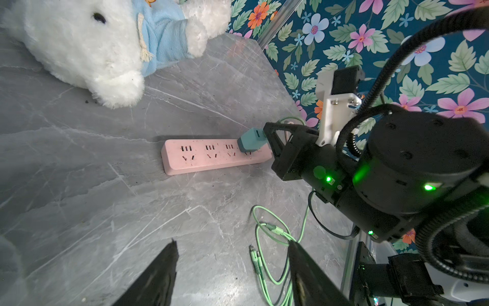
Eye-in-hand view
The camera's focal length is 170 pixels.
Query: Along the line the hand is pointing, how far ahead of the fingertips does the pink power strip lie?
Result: 0.162 m
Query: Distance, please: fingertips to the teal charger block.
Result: 0.224 m
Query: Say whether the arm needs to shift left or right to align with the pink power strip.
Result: left
